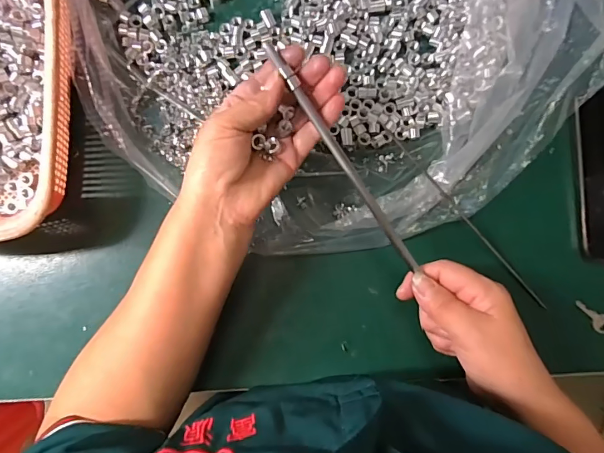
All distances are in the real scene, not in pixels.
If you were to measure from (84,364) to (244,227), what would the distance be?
0.162m

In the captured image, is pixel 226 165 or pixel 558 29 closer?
pixel 226 165

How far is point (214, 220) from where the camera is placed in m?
0.308

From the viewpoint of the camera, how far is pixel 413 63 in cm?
41.0

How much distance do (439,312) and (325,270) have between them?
106 mm

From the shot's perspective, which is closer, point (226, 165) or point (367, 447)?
point (367, 447)

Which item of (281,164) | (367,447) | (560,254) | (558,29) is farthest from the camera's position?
(560,254)

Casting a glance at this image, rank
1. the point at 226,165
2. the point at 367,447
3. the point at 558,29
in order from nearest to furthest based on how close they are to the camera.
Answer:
the point at 367,447 → the point at 226,165 → the point at 558,29

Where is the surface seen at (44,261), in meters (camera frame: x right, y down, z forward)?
(-0.237, 0.033, 0.382)

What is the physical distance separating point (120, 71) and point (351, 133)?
223mm

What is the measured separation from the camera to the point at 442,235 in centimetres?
41.8

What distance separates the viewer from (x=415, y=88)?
40.5cm

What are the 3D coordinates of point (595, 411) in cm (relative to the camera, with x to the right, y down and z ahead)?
(74.8, 47.3, 112.8)

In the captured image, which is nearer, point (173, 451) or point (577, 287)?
point (173, 451)

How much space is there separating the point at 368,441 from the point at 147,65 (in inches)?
14.25

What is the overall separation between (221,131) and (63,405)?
0.771 ft

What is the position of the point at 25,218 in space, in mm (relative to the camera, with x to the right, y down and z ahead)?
(-210, -6, 314)

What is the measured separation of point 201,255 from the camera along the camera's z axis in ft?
1.016

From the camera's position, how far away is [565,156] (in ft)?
1.375

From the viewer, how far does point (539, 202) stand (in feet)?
1.403

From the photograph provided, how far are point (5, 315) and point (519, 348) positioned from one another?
0.429 metres

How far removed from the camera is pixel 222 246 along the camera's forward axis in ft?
1.024

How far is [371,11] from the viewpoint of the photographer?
0.407 m
